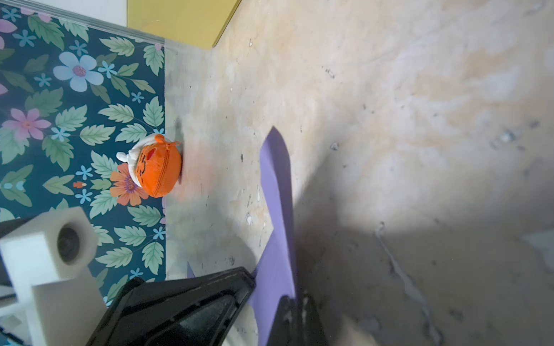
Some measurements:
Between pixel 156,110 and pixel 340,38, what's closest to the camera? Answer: pixel 340,38
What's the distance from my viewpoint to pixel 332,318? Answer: approx. 106 millimetres
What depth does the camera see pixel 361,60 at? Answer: approx. 93 millimetres
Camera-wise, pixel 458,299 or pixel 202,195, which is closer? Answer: pixel 458,299
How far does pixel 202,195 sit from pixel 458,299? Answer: approx. 270 millimetres
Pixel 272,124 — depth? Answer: approx. 153 millimetres
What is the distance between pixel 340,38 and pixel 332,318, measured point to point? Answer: approx. 116 millimetres
